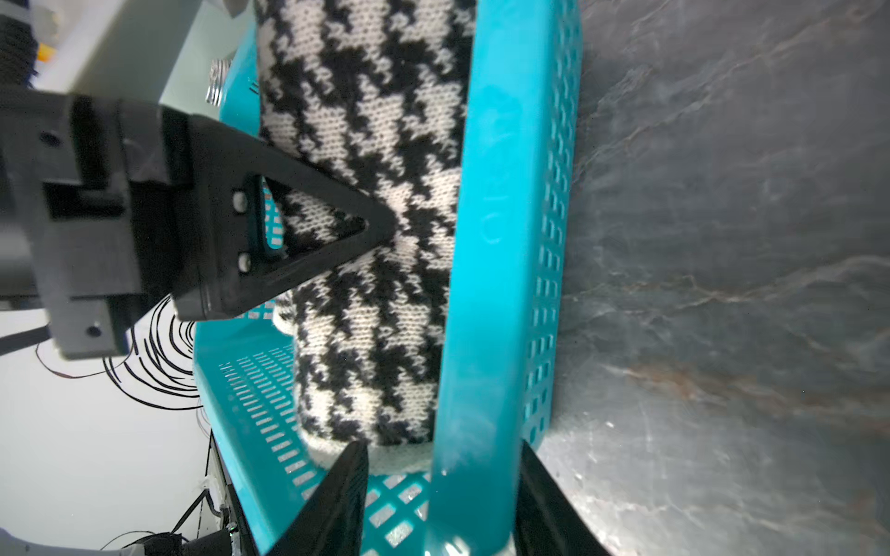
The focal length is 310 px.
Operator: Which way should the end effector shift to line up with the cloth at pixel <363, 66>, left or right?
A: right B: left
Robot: B
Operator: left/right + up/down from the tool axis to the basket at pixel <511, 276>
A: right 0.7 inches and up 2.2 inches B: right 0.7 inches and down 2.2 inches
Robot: A
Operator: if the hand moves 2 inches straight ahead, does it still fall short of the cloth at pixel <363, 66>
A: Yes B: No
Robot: A
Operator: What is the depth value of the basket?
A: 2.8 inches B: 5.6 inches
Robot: A
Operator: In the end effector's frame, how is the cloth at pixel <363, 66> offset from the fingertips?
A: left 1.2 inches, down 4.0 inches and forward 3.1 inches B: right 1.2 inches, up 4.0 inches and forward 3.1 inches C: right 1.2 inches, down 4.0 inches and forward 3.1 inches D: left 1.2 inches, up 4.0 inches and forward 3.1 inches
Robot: D
